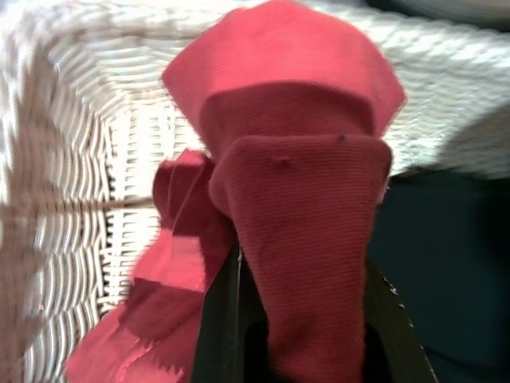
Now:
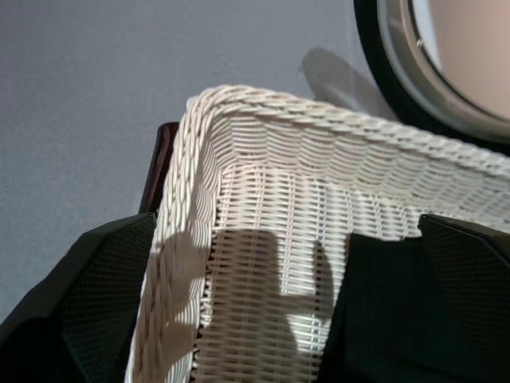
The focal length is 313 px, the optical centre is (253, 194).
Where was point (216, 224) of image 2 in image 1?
[110, 198]
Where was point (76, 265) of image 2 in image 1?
on the gripper
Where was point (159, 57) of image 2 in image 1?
out of view
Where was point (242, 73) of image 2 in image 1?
out of view
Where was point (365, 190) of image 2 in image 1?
hidden
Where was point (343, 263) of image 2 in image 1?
hidden
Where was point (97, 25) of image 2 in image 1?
out of view
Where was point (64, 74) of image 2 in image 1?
out of view
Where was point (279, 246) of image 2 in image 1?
hidden
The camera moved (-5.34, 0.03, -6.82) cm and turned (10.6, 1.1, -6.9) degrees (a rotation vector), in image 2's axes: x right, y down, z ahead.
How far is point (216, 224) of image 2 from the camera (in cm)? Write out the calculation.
Match in image 1: (110, 198)
Lens distortion: small
Corrected for the turn = (110, 198) rotated by (-10.6, -1.1, 6.9) degrees = (98, 239)
Disparity in x = 98 - 216 = -118 px
Pixels from centre = 98 - 253 = -155 px
Depth = (focal length * move right - pixels from centre * move ahead) / disparity = (313 * (-5.34) - (-155) * (-6.82)) / (-118) = (-1671.42 - 1057.1) / (-118) = -2728.52 / (-118) = 23.1 cm
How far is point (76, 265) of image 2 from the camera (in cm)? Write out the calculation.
Match in image 1: it moves with the camera, so can't triangulate
Depth by eye: about 7.2 cm
